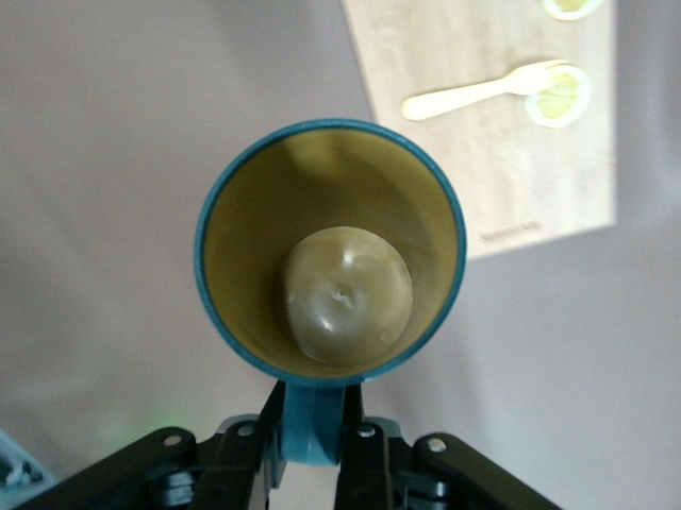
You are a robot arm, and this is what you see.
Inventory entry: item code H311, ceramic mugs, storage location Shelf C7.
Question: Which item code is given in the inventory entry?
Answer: The item code given in the entry is H311.

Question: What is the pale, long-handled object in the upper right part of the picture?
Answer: It is a pale utensil that resembles a fork or a spoon.

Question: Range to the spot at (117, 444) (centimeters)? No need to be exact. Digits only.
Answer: 75

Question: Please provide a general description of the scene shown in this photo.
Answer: A black gripper holds a blue-rimmed mug by its handle, and the camera looks down into the mug's yellowish interior. Beneath it is a pale grey surface with a light wood-patterned board bearing a pale utensil and citrus slices. A small part of a light blue object is visible at the lower left edge.

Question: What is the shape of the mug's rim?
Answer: Round, nearly circular.

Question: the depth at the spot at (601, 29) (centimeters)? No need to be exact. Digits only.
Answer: 39

